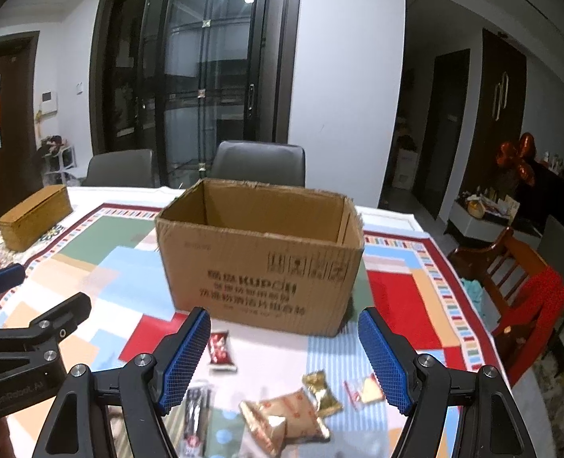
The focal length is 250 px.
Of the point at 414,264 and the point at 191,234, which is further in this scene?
the point at 414,264

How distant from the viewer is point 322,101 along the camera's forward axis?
1197 millimetres

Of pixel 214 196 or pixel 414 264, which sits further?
pixel 414 264

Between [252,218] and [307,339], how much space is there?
20.1 centimetres

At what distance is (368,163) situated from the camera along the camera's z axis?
1.327 meters

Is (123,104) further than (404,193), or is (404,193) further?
(404,193)

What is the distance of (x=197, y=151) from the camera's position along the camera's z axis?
155.6 centimetres

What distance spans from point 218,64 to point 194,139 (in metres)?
0.533

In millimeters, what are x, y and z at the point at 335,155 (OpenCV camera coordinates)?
(302, -420, 1336)

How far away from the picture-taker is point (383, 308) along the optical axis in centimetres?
35.5

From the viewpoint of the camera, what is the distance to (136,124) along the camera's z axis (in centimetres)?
150.6

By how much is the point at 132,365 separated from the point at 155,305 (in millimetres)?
303

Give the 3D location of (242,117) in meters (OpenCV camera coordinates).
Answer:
(-0.244, -0.694, 1.407)

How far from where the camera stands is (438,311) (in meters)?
0.345

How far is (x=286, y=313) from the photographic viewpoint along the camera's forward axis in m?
0.284

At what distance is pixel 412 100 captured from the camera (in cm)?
292.0

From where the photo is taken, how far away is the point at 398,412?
0.661ft

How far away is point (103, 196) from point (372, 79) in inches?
53.65

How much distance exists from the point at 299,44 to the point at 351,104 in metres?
0.440

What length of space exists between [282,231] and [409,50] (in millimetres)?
3910

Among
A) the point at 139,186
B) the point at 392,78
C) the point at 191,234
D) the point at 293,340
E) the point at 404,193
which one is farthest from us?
the point at 404,193

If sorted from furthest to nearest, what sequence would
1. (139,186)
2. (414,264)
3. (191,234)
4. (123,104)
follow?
(123,104) > (139,186) > (414,264) > (191,234)

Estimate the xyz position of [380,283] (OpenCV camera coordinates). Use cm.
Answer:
(17.7, 9.6, 41.0)
